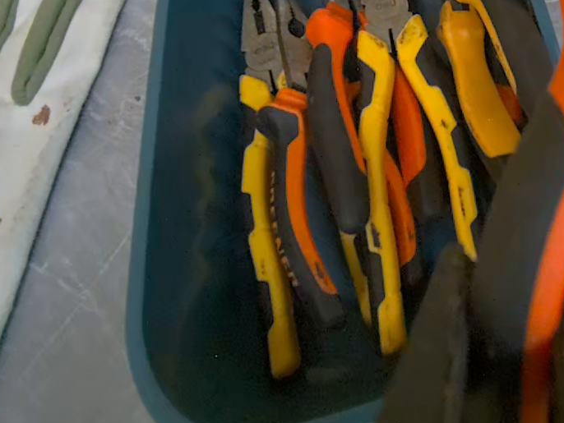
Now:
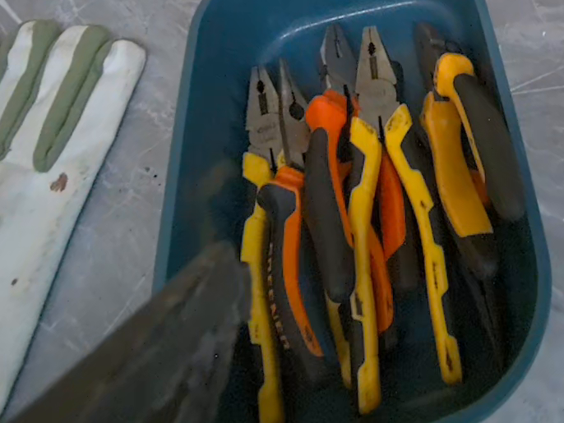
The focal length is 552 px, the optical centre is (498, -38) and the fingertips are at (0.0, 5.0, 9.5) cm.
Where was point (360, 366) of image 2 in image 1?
[380, 303]
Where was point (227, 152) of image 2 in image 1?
[221, 76]
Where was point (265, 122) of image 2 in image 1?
[262, 43]
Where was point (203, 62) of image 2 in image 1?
out of view
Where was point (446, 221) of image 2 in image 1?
[471, 141]
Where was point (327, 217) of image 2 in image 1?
[335, 142]
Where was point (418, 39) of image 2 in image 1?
out of view
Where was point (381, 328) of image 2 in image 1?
[402, 261]
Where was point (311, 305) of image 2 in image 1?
[321, 237]
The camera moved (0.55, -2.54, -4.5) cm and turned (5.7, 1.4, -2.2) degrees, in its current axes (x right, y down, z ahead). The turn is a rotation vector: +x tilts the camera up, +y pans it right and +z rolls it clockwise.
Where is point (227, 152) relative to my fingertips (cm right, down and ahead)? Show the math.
In image 1: (221, 76)
Lens distortion: small
With the camera's turn undone = (221, 76) rotated by (-5.7, -1.4, 2.2) degrees = (191, 125)
Parallax in x = 191 - 227 = -36 px
Pixels from centre = 191 - 498 = -307 px
Depth = (focal length * move right - pixels from centre * move ahead) / parallax = (552 * 0.55 - (-307) * (-4.5)) / (-36) = (303.6 - 1381.5) / (-36) = -1077.9 / (-36) = 29.9 cm
Right of the camera: about -14.8 cm
Down from the camera: about 9.7 cm
From the fingertips = (right, down, depth) - fingertips = (-14.8, 9.7, 29.9) - (0.0, 5.0, 9.5) = (-14.8, 4.7, 20.4) cm
Would closing now pinch that exact spot? no
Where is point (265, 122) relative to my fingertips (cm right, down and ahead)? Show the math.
In image 1: (262, 43)
Lens distortion: small, but non-square pixels can throw off triangulation
Depth by eye: about 32.1 cm
Right of the camera: about -13.6 cm
Down from the camera: about 8.8 cm
From the fingertips = (right, down, depth) - fingertips = (-13.6, 8.8, 32.1) - (0.0, 5.0, 9.5) = (-13.6, 3.8, 22.6) cm
Would closing now pinch that exact spot? no
